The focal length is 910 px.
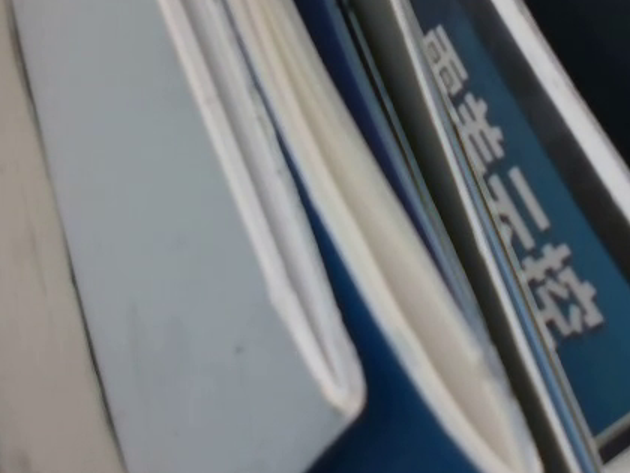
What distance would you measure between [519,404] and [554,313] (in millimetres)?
23

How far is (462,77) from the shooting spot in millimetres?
106

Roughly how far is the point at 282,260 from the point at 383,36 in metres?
0.028

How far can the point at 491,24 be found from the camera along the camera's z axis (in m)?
0.102

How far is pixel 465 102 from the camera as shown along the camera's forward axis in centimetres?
10.6

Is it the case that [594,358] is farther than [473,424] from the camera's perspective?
Yes

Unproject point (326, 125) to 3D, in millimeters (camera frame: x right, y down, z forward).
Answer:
(1, -10, 84)

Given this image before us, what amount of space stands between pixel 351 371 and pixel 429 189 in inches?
0.87

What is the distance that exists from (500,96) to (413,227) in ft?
0.094

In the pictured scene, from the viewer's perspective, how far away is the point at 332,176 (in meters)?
0.080

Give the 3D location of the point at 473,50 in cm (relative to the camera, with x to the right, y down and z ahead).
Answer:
(1.8, -2.2, 10.5)

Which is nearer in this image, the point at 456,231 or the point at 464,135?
the point at 456,231

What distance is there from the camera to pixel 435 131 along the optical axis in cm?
8.4

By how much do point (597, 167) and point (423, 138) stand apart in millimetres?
19

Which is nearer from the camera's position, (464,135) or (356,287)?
(356,287)

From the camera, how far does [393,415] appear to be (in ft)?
0.234

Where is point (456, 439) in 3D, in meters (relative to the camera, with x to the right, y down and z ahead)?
(0.011, 0.015, 0.068)

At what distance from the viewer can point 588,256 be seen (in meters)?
0.091

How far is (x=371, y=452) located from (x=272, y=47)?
3.9 cm

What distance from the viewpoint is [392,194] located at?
0.082 metres

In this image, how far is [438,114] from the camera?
0.085 metres
